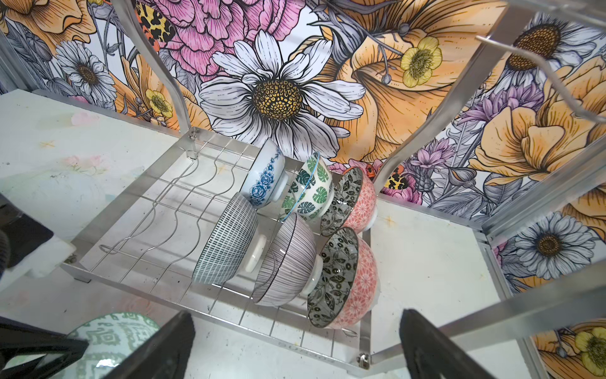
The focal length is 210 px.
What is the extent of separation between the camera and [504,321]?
11.1 cm

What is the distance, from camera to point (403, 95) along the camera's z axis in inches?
14.78

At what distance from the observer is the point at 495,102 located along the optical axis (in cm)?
35.4

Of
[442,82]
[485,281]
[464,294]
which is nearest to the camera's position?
[442,82]

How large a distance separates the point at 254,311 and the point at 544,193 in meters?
0.59

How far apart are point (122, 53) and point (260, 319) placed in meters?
0.55

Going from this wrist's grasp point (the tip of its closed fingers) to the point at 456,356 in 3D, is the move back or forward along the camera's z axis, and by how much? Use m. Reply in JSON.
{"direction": "back", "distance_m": 0.031}

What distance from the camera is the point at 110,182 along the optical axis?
15.28 inches

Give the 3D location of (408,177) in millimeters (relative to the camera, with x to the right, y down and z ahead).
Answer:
(257, -51, 488)

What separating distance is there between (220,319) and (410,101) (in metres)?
0.45

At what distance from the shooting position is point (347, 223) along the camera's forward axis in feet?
0.97

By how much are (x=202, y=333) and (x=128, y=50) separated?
0.52 meters

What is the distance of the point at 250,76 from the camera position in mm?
409

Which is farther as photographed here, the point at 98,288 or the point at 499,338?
the point at 98,288

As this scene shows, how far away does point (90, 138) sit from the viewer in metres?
0.44

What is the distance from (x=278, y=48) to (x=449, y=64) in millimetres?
278

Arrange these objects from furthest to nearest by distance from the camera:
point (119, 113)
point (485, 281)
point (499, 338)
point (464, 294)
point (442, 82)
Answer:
point (119, 113), point (485, 281), point (464, 294), point (442, 82), point (499, 338)

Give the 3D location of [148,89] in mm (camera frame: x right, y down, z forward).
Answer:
(-336, -235, 479)

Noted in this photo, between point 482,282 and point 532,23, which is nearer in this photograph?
point 532,23

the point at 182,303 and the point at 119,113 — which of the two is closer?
the point at 182,303

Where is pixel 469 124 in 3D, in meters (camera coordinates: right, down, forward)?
(0.313, -0.130, 0.385)

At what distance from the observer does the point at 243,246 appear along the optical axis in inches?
9.34

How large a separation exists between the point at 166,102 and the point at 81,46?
0.584 feet

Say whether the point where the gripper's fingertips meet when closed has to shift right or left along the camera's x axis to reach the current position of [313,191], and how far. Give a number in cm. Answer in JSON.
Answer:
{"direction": "right", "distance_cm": 2.5}

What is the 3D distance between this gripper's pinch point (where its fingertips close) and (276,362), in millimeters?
226

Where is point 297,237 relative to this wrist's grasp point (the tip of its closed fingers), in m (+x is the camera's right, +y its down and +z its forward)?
(0.002, -0.013, 0.136)

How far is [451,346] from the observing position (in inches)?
2.64
